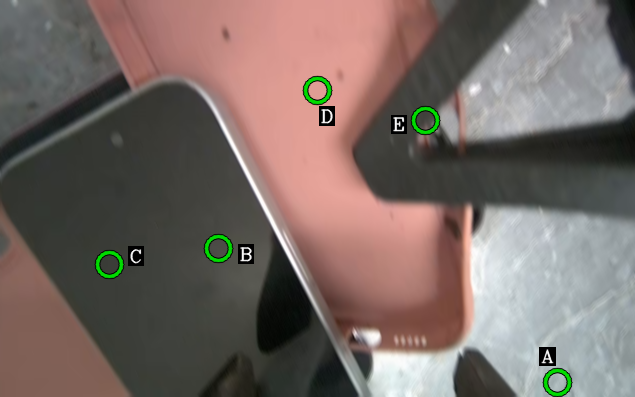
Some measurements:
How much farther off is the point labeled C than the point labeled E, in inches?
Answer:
1.6
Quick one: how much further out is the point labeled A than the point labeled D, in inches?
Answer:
2.9
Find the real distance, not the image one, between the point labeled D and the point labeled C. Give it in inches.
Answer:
3.0
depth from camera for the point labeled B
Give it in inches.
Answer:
3.9
